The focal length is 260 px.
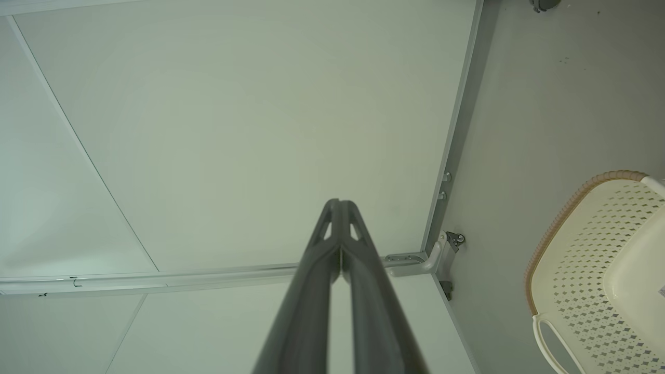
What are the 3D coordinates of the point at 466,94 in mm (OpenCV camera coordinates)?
(425, -290, 799)

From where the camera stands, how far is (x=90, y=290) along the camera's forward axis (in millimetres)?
1007

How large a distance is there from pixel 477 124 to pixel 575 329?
593mm

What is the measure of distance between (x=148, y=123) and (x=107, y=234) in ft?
1.712

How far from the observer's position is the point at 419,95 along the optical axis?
76.6cm

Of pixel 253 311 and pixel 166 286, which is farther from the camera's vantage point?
pixel 166 286

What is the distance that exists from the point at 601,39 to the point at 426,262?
817mm

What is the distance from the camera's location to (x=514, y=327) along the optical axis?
2.275ft

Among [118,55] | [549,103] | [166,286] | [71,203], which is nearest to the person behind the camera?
[549,103]

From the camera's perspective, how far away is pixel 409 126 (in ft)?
2.683

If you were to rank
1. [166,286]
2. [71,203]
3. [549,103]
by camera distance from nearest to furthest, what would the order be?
[549,103] < [71,203] < [166,286]

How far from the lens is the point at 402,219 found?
1031 mm

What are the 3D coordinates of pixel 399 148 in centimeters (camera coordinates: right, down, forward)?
(22.7, -12.4, 85.7)

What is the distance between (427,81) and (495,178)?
0.347 meters

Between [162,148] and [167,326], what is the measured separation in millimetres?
620

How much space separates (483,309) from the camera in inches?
32.57

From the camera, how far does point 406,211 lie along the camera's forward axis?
100.8cm

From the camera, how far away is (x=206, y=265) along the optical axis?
3.564 ft

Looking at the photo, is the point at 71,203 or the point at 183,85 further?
the point at 71,203

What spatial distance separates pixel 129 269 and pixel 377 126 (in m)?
1.163

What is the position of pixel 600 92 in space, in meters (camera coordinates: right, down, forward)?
(0.481, -0.168, 0.432)

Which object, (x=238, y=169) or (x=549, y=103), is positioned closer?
(x=549, y=103)

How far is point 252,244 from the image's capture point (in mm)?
1039
